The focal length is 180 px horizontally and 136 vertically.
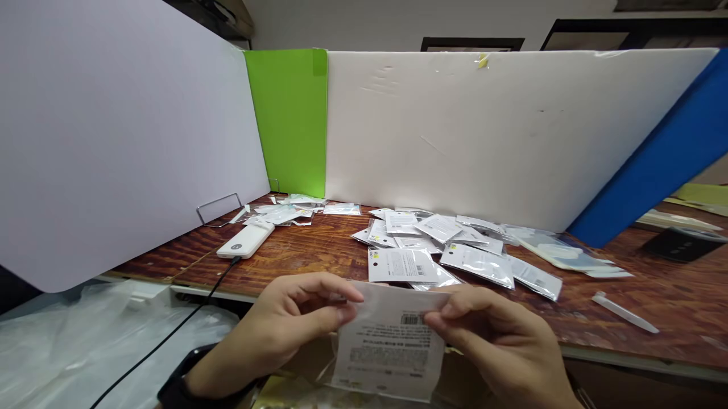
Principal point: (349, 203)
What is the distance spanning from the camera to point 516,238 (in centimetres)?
53.9

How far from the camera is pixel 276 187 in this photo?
30.81 inches

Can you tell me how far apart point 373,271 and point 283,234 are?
0.271 metres

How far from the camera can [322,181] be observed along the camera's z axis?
701 mm

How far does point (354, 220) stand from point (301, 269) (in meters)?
0.270

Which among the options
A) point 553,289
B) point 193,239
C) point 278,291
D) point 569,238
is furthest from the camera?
point 569,238

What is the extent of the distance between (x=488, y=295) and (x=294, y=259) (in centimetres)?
36.0

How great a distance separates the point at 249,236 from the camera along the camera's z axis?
0.428 meters

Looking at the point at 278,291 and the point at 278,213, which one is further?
the point at 278,213

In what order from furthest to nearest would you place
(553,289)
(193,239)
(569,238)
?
1. (569,238)
2. (193,239)
3. (553,289)

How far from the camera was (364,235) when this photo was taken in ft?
1.537

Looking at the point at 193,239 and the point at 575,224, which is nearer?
the point at 193,239

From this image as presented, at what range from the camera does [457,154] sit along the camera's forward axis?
558mm

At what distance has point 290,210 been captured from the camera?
57.1 cm

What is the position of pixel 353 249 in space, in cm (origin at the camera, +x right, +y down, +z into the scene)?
(0.9, 15.3, 44.7)

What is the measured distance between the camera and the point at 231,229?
50.0 cm

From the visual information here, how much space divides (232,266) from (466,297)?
400mm

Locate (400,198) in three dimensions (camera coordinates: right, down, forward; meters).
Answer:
(0.186, -0.025, 0.670)

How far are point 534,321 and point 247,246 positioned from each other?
44.9cm

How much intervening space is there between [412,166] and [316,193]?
1.274 feet

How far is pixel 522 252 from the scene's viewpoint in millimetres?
490

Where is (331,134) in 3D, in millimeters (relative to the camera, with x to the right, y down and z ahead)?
(-63, -306, 602)
